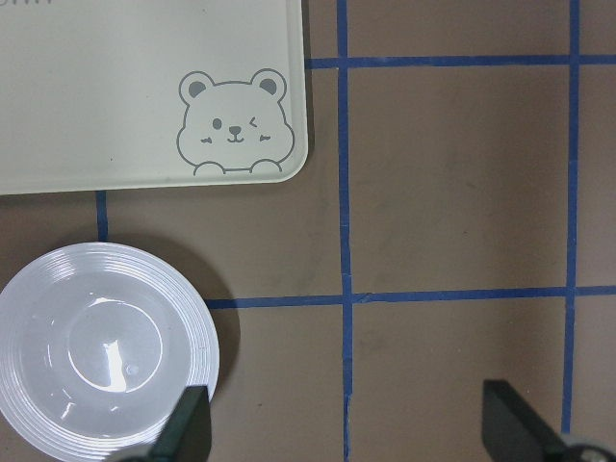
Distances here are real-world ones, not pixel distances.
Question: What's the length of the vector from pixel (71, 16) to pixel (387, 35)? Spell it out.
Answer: Thirty centimetres.

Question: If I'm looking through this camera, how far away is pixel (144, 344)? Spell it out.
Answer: Forty-six centimetres.

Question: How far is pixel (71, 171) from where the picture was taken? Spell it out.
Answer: Forty-four centimetres.

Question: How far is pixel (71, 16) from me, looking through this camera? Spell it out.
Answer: Forty-three centimetres.

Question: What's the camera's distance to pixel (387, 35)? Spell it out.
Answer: Forty-four centimetres.

